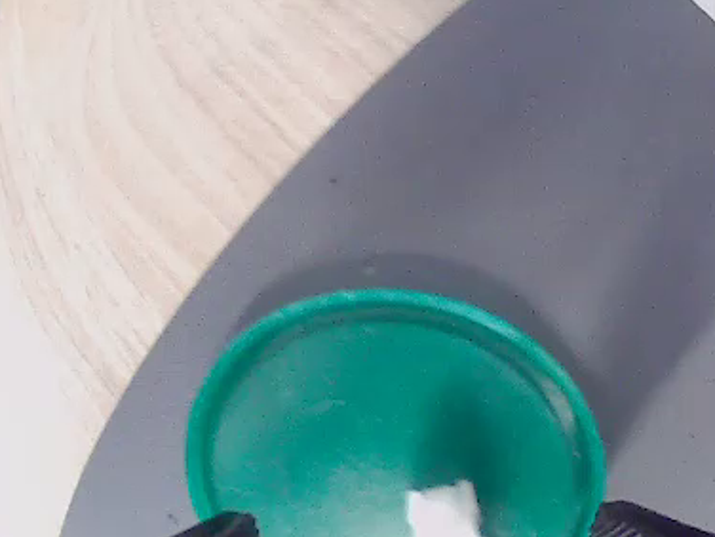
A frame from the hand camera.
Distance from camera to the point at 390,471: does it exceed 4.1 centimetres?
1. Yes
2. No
1. Yes

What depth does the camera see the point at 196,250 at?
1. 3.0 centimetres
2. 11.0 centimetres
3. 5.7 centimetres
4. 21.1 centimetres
2. 11.0 centimetres

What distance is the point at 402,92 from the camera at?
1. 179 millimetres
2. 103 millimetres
2. 103 millimetres

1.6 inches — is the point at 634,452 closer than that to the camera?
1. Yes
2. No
2. No

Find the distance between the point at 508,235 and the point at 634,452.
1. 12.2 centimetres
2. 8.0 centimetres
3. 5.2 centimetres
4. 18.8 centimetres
3. 5.2 centimetres

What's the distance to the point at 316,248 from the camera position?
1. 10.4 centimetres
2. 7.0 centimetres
1. 10.4 centimetres

